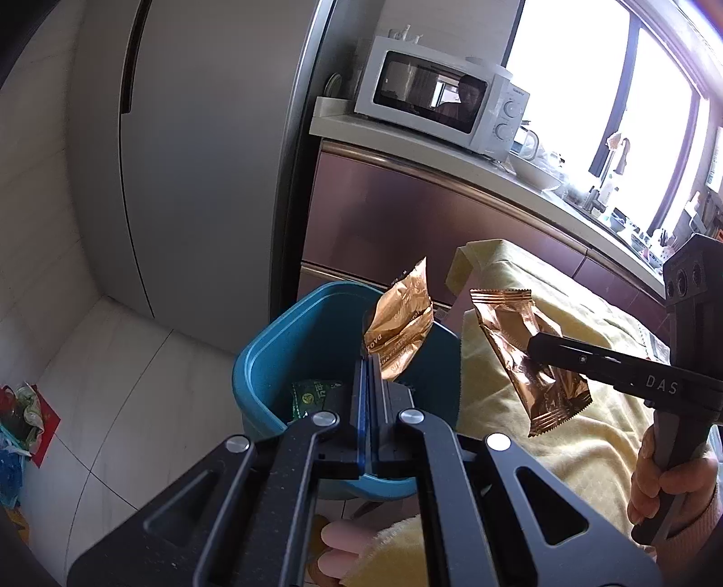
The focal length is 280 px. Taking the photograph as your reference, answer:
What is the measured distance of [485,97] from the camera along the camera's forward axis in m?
0.536

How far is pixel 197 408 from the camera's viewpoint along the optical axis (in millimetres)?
721

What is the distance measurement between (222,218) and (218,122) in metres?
0.218

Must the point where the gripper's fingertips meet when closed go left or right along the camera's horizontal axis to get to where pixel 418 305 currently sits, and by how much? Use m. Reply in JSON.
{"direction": "right", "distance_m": 0.030}

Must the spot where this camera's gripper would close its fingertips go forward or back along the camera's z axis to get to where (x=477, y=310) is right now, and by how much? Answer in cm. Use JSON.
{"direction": "forward", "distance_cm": 5.3}

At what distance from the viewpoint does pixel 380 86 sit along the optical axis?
0.587 metres

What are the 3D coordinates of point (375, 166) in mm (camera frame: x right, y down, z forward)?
(22, -260, 537)

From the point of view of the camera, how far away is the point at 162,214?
22.03 inches

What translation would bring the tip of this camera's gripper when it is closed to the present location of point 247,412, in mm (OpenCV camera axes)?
(-83, 51, 44)

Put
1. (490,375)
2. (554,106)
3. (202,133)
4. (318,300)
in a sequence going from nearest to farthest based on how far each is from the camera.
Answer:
(490,375) → (318,300) → (202,133) → (554,106)

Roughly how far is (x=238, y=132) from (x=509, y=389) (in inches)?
22.59

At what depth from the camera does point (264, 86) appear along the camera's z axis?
1.221ft

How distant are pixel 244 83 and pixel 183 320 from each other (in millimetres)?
764

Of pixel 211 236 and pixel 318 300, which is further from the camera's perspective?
pixel 211 236

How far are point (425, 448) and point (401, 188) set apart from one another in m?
0.561

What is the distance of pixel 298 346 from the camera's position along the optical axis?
299mm

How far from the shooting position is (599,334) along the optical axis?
262 mm

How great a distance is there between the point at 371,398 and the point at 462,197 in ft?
1.806

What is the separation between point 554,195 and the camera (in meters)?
0.736

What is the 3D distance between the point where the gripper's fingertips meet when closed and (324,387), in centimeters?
19.9

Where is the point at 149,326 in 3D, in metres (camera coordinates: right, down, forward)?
(-0.860, 0.138, 0.866)

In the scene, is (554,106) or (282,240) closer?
(282,240)

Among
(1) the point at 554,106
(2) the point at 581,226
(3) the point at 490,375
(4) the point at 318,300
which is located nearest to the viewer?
(3) the point at 490,375

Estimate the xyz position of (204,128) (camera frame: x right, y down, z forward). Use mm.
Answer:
(-323, -331, 423)

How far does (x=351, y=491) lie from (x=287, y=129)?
52.9 centimetres

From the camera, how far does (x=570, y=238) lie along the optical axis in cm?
54.7
